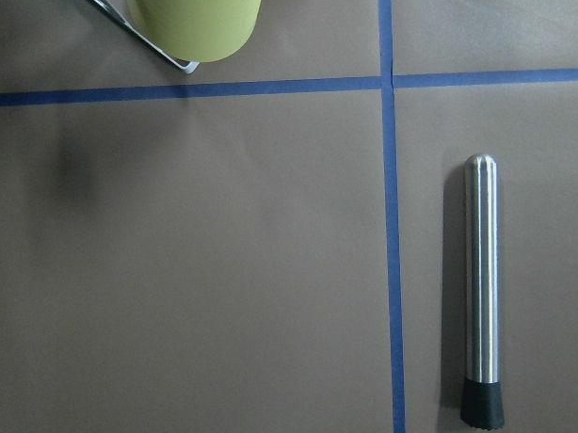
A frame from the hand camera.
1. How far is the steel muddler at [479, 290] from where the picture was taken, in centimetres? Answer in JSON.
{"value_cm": 34.2}
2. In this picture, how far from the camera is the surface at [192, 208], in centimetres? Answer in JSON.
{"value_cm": 34.3}
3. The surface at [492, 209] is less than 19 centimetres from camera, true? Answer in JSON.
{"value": false}
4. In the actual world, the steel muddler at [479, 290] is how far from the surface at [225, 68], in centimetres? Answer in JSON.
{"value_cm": 26.2}
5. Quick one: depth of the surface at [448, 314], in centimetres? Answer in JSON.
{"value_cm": 35.3}
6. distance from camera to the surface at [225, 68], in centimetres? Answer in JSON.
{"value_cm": 33.8}
